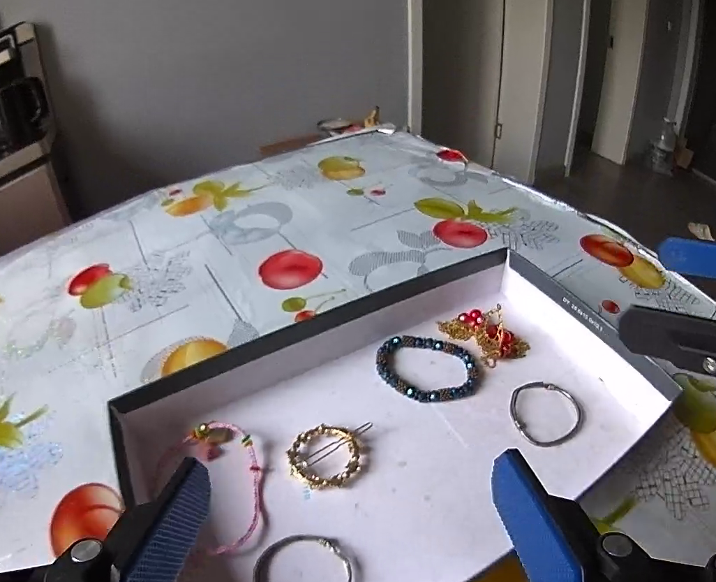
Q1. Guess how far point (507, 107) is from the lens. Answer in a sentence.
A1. Looking through the camera, point (507, 107) is about 86.2 inches away.

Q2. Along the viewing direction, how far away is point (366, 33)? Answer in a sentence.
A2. Looking through the camera, point (366, 33) is about 54.0 inches away.

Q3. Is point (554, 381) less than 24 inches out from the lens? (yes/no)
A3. Yes

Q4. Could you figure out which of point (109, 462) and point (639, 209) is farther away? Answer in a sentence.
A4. Given point (109, 462) and point (639, 209), the farther one from the lens is point (639, 209).

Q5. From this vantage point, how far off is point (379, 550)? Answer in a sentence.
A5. The image puts point (379, 550) at a depth of 7.0 inches.

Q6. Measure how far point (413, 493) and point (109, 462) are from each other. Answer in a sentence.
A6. Going straight from point (413, 493) to point (109, 462) covers 7.3 inches.

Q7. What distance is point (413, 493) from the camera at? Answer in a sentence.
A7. The estimated depth of point (413, 493) from the camera is 7.9 inches.

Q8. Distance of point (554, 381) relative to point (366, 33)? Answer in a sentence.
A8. The real-world distance between point (366, 33) and point (554, 381) is approximately 59.2 inches.

